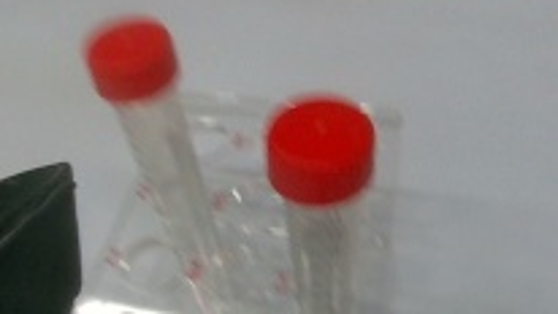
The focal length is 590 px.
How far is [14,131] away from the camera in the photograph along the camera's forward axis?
306 millimetres

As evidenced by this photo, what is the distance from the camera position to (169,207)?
169mm

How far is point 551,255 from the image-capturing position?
23.2cm

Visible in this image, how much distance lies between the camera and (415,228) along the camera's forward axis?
9.67 inches

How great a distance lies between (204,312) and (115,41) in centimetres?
12.3

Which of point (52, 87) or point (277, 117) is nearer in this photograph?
point (277, 117)

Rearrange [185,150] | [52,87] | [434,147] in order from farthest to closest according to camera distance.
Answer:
[52,87]
[434,147]
[185,150]

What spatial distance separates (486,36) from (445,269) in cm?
15.5

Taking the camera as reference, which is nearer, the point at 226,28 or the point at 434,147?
the point at 434,147

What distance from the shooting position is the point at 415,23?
0.342m

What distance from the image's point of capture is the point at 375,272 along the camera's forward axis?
22.9cm

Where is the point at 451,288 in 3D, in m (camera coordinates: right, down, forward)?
(0.066, 0.050, 0.226)

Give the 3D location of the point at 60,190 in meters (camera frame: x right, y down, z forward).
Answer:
(-0.030, 0.005, 0.081)

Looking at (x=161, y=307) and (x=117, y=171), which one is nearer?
(x=161, y=307)

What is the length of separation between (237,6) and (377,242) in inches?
7.62

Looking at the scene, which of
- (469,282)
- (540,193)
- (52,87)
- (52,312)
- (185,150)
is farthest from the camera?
(52,87)

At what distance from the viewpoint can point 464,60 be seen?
0.315 m

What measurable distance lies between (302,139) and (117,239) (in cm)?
16.7

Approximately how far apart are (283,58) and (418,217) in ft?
0.418

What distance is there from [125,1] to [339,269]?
0.302 metres

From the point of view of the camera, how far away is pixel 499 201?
25.1 centimetres

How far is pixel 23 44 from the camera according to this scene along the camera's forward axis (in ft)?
1.175

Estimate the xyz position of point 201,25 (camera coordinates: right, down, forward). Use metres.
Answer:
(-0.047, -0.079, 0.356)
